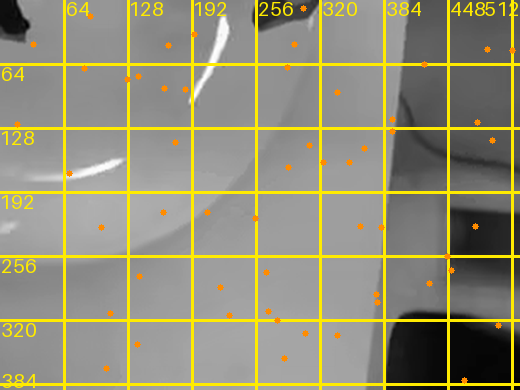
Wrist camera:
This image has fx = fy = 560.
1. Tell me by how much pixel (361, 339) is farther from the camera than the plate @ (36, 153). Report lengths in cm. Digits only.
5.5
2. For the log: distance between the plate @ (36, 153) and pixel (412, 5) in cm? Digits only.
91.5
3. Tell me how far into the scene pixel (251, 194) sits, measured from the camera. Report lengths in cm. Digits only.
35.6
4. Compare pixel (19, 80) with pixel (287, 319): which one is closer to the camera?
pixel (19, 80)
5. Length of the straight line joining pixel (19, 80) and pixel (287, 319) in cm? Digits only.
22.5
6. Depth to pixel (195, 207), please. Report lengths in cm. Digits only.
32.8
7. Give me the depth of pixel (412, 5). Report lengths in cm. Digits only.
107.1
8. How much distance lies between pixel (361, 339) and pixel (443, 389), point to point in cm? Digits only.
55.2
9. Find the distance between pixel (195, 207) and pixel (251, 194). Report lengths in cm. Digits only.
4.3
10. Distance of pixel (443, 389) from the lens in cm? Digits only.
86.5
